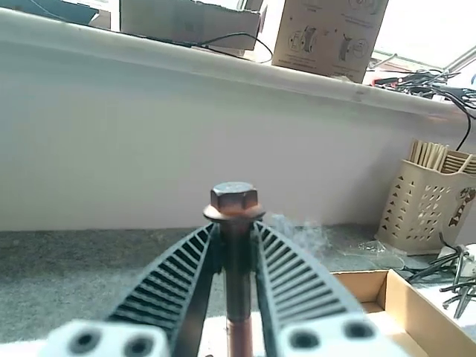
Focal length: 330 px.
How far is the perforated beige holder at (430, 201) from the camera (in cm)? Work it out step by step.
Physical size ≈ 13.9 cm
Edge pixels: (392, 184), (466, 215)
Apparent size = √((466 - 392)² + (215 - 184)²) = 80 px
Depth = focal length × physical size / apparent size = 330 × 13.9 / 80 = 57.3 cm
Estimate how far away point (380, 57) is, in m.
1.07
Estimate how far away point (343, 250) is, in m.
0.54
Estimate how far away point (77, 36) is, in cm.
37.3
